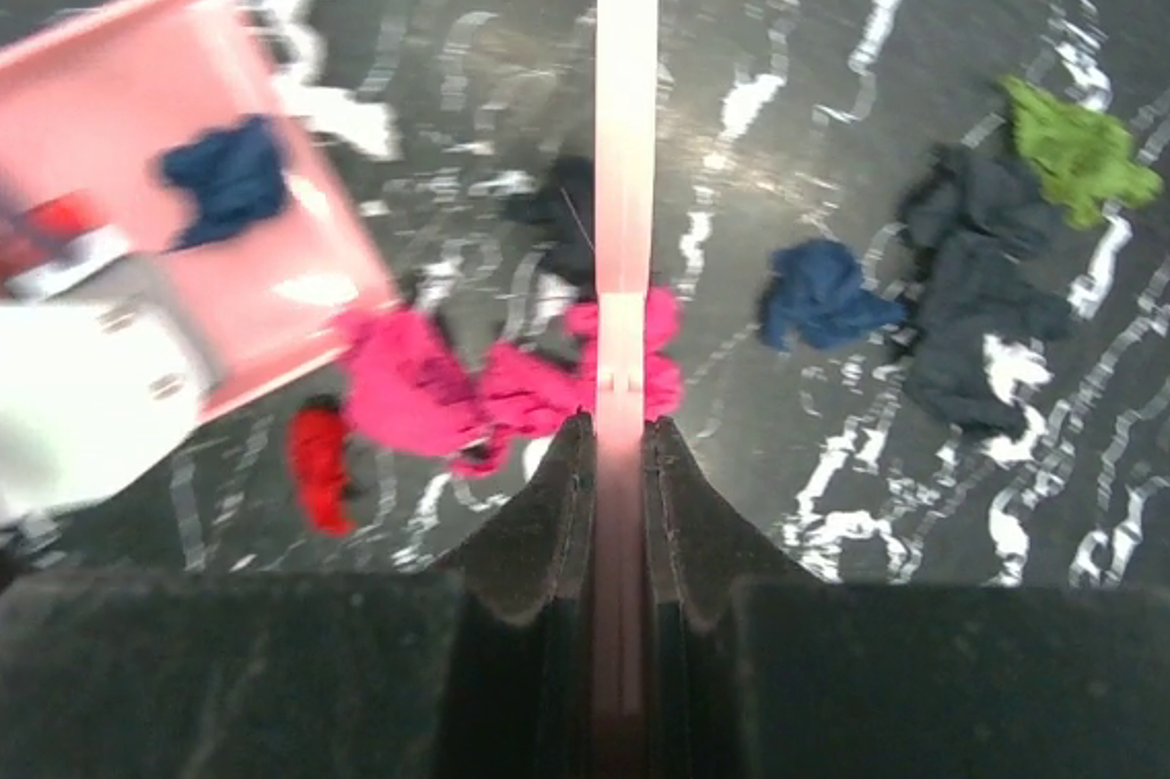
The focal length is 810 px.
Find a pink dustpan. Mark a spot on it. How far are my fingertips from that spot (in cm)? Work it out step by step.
Where the fingertips would meet: pixel (623, 439), depth ≈ 14.9 cm
Pink dustpan: pixel (79, 106), depth ≈ 29.5 cm
Forward = object depth - fingertip depth = 29.5 - 14.9 = 14.6 cm
Right of the fingertips ≈ -20.2 cm
Down from the fingertips ≈ -10.3 cm
Straight-line distance = √(forward² + right² + down²) = √(14.6² + (-20.2)² + (-10.3)²) = 27.0 cm
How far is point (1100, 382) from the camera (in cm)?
37.1
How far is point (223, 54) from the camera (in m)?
0.298
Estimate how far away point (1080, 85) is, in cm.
33.7
